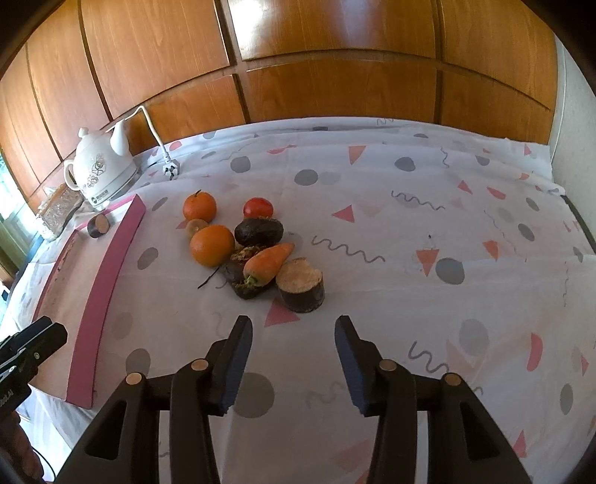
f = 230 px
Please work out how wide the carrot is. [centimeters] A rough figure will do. 2 cm
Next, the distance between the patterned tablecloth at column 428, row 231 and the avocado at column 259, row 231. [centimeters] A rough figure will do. 16 cm
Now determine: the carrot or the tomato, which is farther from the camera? the tomato
